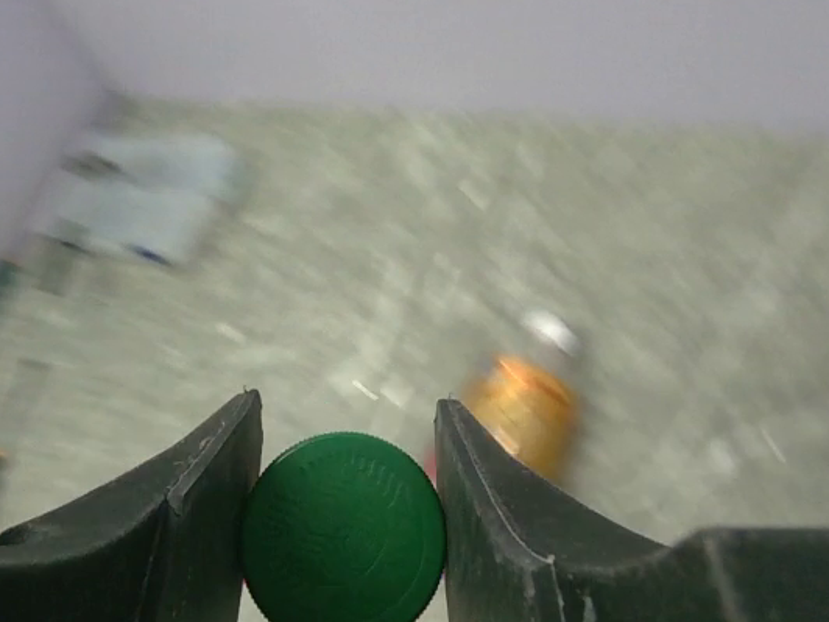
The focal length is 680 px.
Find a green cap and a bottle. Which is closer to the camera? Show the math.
Green cap: at (345, 515), depth ≈ 11.9 cm
Bottle: at (519, 398), depth ≈ 43.6 cm
Depths: 11.9 < 43.6
Closer to the camera: green cap
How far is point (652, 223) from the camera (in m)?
0.53
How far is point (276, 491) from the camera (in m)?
0.12
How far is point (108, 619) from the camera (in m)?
0.07
